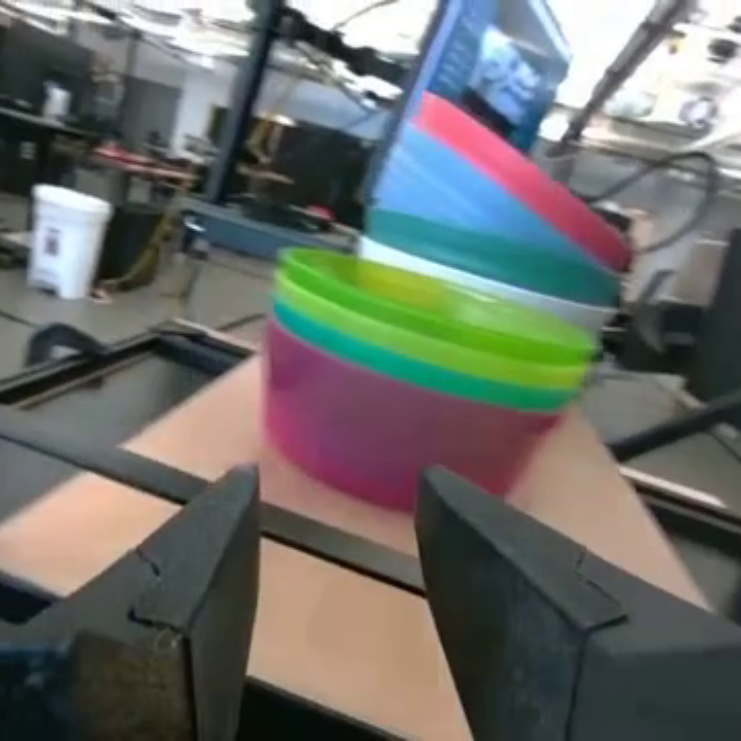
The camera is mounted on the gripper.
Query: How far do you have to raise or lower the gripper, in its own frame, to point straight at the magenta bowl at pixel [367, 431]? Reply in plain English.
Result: For the arm to point straight at the magenta bowl at pixel [367, 431], its up/down shift in the gripper frame is 3.5 centimetres down.
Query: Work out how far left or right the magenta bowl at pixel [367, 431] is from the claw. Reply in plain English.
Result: With respect to the gripper tips, the lateral displacement of the magenta bowl at pixel [367, 431] is 1.8 centimetres to the right.
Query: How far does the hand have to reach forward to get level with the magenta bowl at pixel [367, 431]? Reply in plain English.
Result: Ignoring sideways offset, the magenta bowl at pixel [367, 431] is ahead of the fingertips along the tool axis by 10.1 centimetres.
